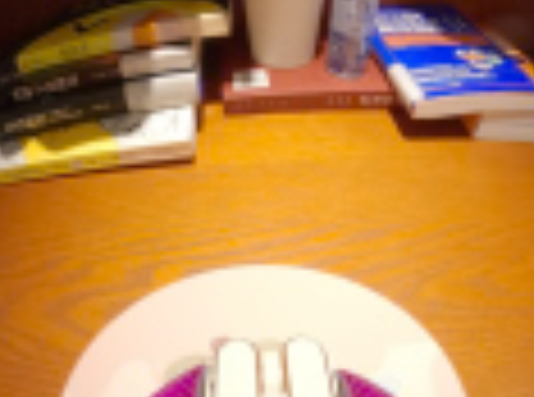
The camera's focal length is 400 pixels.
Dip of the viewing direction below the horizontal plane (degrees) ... 47°
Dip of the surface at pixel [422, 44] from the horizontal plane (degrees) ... 7°
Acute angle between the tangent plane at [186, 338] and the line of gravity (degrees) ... 89°
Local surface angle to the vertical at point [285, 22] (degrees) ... 5°
